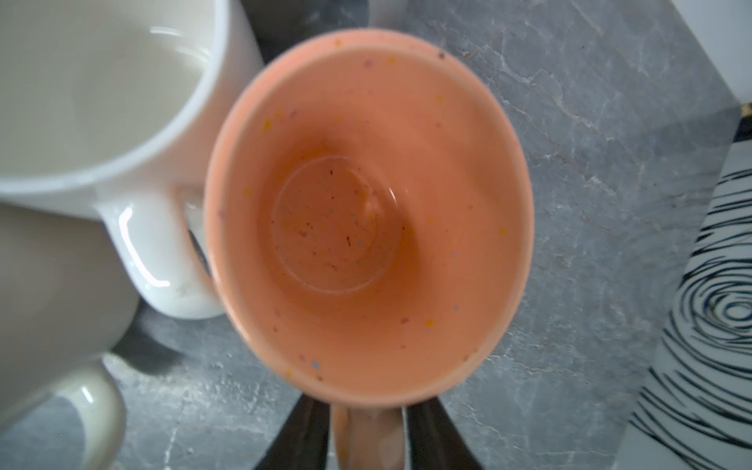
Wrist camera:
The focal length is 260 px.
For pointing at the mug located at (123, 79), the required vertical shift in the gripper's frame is up.
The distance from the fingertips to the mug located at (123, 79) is 167 mm.
